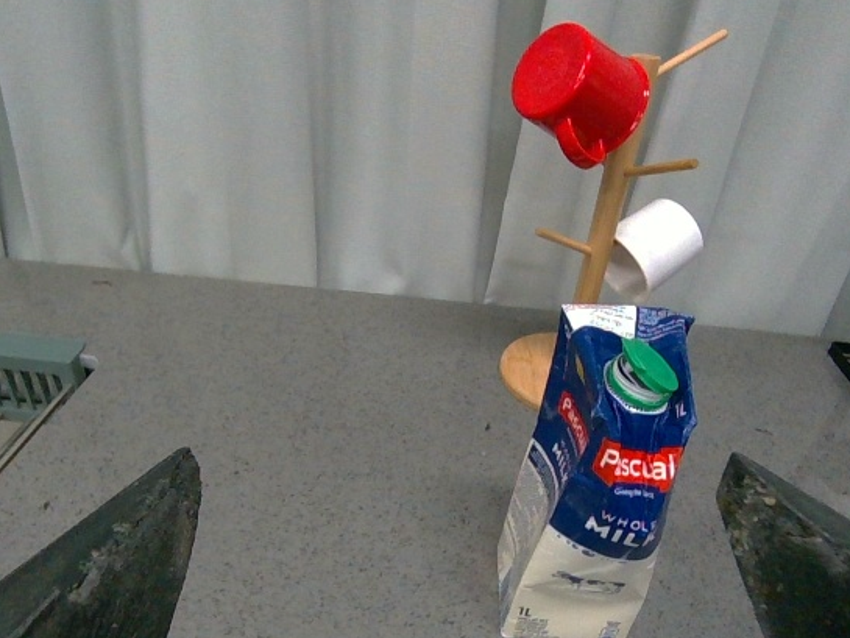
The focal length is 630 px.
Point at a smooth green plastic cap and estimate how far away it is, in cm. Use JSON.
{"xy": [655, 373], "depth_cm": 27.7}
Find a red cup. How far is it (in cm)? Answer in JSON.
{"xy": [587, 92], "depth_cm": 39.8}
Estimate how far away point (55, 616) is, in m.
0.065
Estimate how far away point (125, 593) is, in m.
0.077
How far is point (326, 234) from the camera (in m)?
0.706
